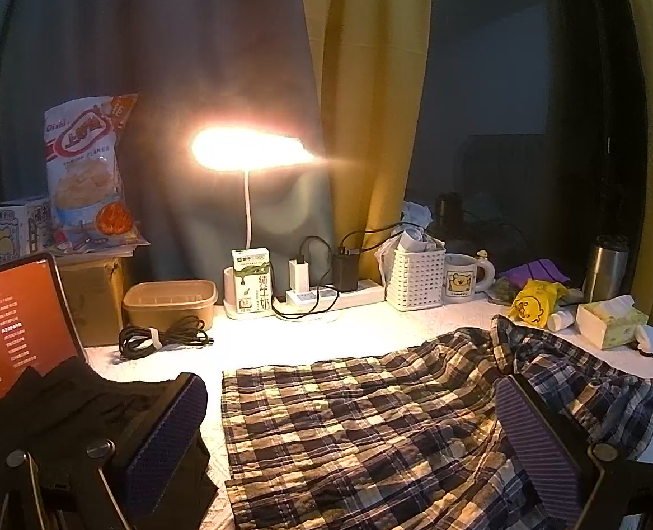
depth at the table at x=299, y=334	21.6 in
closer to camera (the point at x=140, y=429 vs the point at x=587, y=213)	the point at x=140, y=429
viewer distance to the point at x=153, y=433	2.7 in
